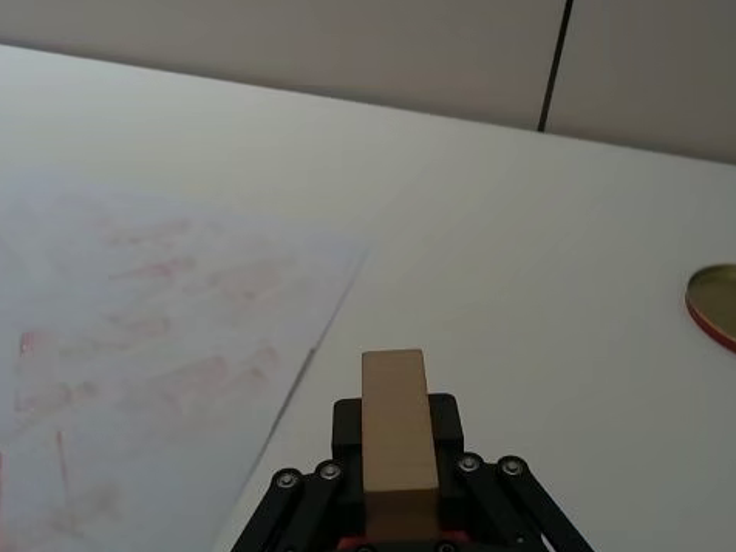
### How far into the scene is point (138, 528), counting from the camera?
18.8cm

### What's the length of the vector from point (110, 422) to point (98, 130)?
22.1cm

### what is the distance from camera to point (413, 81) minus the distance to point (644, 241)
10.4cm

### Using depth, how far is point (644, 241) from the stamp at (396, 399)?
19.9cm

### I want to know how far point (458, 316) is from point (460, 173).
11.6cm

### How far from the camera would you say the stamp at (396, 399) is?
16.1cm

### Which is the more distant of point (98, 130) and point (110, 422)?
point (98, 130)

